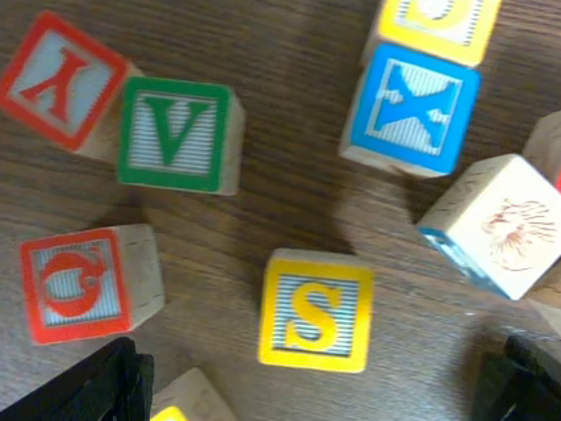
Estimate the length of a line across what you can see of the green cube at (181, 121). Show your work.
True span ~ 3.0 cm
Edges: (175, 188), (186, 82)
Apparent span = sqrt((186 - 175)**2 + (188 - 82)**2) = 107 px
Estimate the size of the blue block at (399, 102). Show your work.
True span ~ 3.1 cm
Edges: (362, 91), (467, 124)
Apparent span = sqrt((467 - 362)**2 + (124 - 91)**2) = 110 px
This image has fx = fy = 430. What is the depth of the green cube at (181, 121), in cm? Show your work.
Distance = focal length * true span / apparent span = 430 * 3.0 / 107 = 12.1 cm
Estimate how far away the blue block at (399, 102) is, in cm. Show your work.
Distance = focal length * true span / apparent span = 430 * 3.1 / 110 = 12.1 cm
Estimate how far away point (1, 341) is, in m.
0.15
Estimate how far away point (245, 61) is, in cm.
15.1
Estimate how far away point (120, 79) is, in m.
0.12
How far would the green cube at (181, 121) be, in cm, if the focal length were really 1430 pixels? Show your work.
Distance = focal length * true span / apparent span = 1430 * 3.0 / 107 = 40.1 cm
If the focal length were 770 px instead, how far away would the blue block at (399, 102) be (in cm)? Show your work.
Distance = focal length * true span / apparent span = 770 * 3.1 / 110 = 21.7 cm
